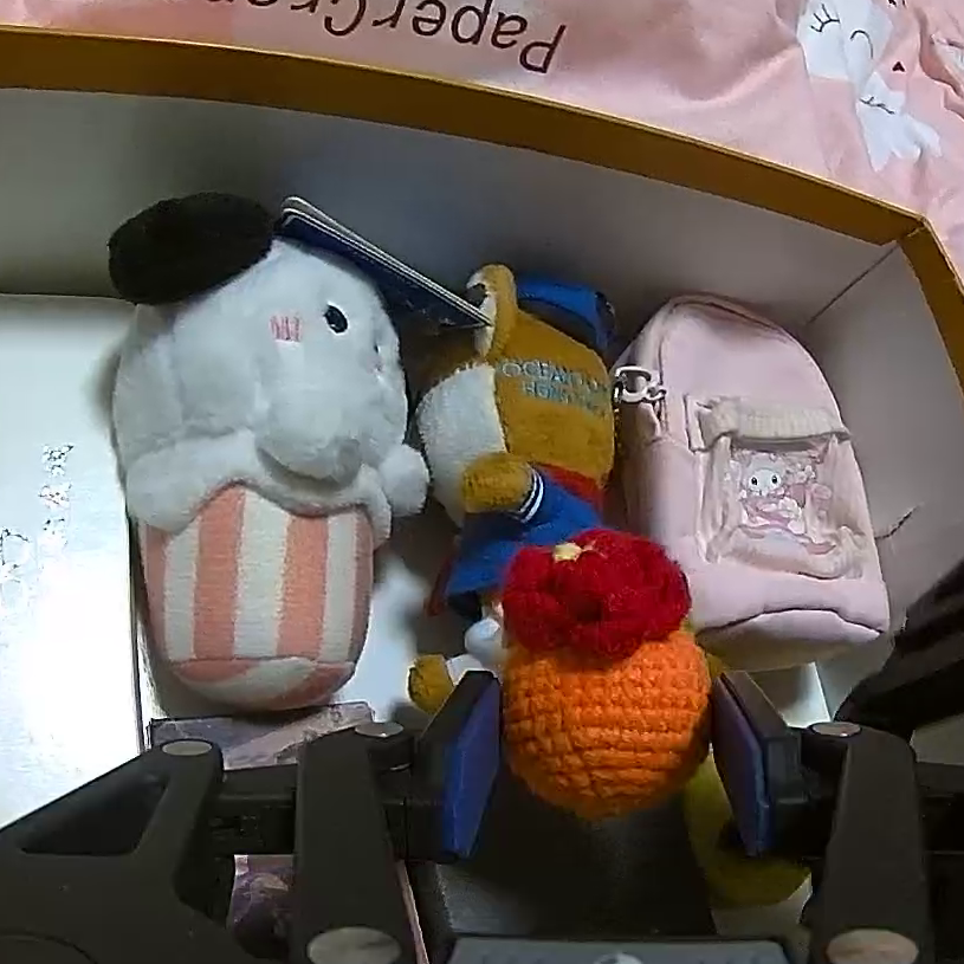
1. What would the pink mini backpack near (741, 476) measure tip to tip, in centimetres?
12.0 centimetres.
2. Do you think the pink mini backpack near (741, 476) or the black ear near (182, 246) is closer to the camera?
The black ear.
